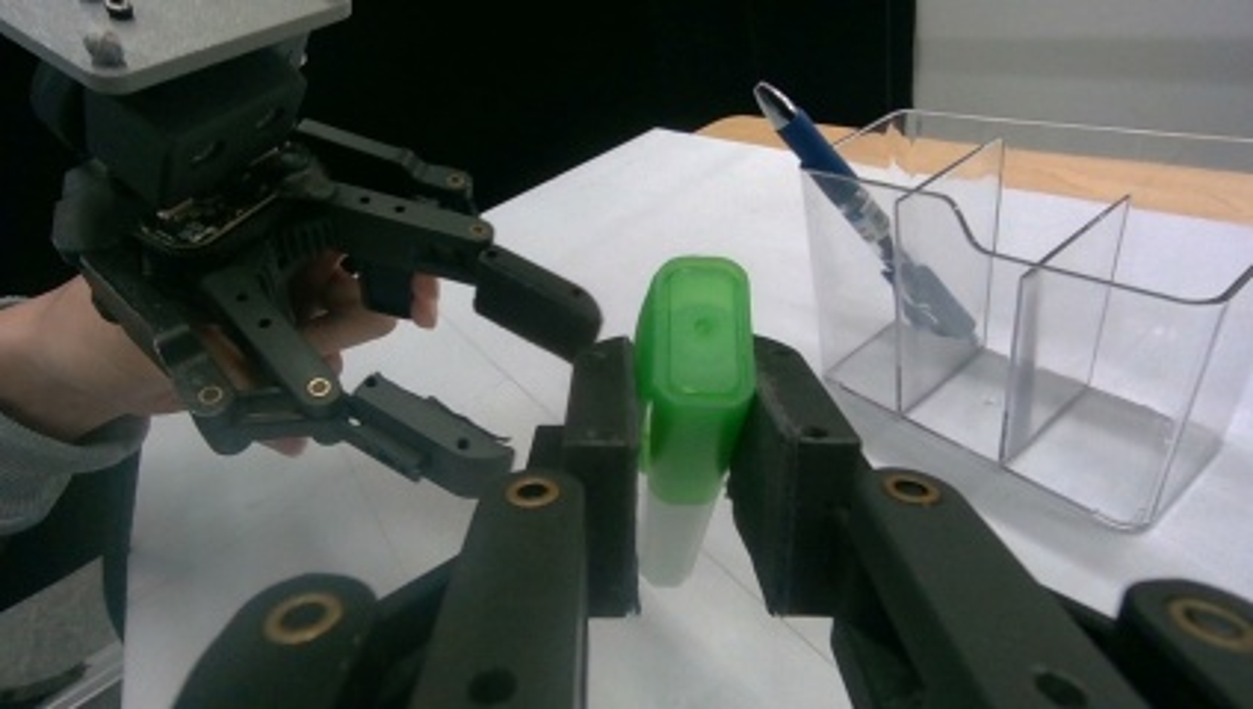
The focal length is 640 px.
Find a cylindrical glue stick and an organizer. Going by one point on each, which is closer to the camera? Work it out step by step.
Cylindrical glue stick: pixel (692, 329), depth: about 9.2 cm
Organizer: pixel (1115, 190), depth: about 20.7 cm
Comparison: 9.2 < 20.7
Closer to the camera: cylindrical glue stick
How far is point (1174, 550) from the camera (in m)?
0.19
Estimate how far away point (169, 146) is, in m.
0.15
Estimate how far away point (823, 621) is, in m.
0.20
